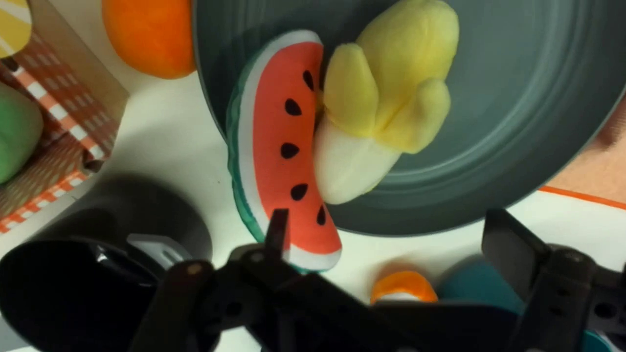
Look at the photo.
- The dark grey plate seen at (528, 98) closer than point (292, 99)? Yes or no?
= no
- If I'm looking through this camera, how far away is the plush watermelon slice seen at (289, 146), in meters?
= 0.176
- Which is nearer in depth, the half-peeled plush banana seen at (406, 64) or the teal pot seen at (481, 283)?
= half-peeled plush banana
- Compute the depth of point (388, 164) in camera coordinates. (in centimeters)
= 20.7
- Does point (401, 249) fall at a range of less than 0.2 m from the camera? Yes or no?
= no
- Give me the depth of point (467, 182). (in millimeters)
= 258
